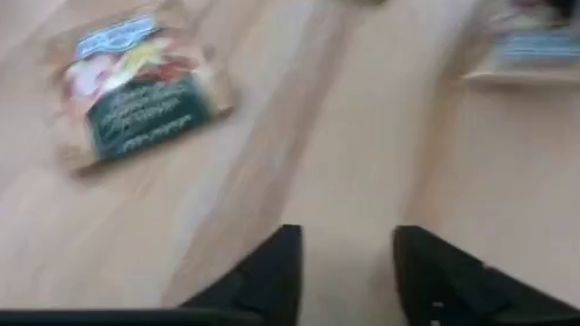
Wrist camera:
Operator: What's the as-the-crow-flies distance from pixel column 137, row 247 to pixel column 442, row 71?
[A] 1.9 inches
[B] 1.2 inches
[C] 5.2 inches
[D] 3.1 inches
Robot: [C] 5.2 inches
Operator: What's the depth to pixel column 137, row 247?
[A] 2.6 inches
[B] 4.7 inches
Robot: [B] 4.7 inches
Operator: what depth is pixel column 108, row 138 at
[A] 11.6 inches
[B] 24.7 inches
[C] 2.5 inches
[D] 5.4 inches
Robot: [D] 5.4 inches
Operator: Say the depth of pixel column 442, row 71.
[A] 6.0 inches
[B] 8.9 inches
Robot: [A] 6.0 inches
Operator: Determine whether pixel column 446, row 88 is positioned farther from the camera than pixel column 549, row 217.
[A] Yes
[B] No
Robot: [A] Yes
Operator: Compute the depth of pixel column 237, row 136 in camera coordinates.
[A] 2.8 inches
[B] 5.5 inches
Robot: [B] 5.5 inches
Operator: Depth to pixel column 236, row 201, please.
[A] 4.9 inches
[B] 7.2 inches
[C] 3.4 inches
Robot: [A] 4.9 inches
